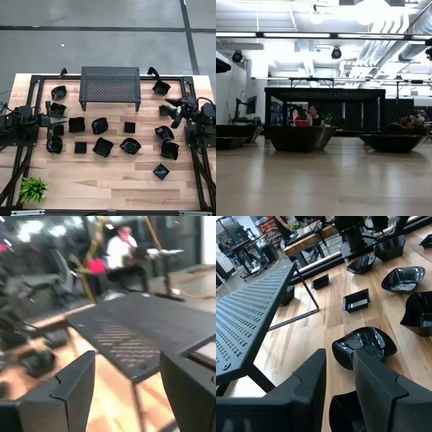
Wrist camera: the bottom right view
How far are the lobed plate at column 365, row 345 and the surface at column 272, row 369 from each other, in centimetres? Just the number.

21.3

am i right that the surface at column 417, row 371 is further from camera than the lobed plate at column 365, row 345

no

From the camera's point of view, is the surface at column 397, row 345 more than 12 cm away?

yes

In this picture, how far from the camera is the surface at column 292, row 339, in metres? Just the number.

0.465

